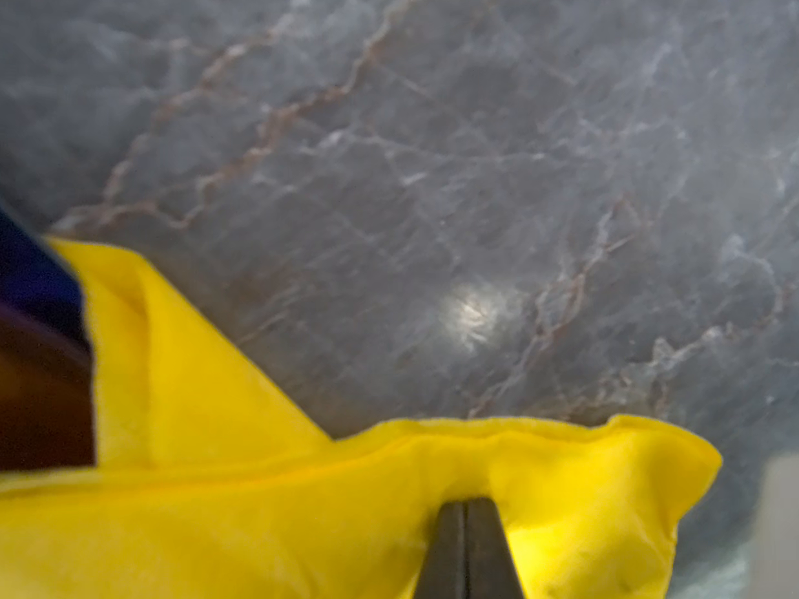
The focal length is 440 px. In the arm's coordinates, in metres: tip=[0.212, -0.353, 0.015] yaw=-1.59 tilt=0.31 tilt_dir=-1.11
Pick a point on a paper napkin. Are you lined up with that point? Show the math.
Paper napkin: at (232, 537)
Where the gripper would land: (450, 519)
Offset right in the picture ≈ -0.039 m
Offset up in the picture ≈ 0.018 m, ignoring height (the point only appears below the landing spot because of the viewpoint)
Picture right, in the arm's axes = (cos(yaw), sin(yaw)) = (cos(-1.59), sin(-1.59)) = (-0.019, -1.000)
Picture up, in the arm's axes = (-sin(yaw), cos(yaw)) = (1.000, -0.019)
Move = offset right × picture right + offset up × picture up = -0.039 × (-0.019, -1.000) + 0.018 × (1.000, -0.019) = (0.019, 0.039) m
Goal = tip + move = (0.212, -0.353) + (0.019, 0.039) = (0.231, -0.314) m
Length of the move = √(0.019² + 0.039²) = 0.043 m
Lined up (within 0.02 m)? 0.043 ≥ 0.02, so no
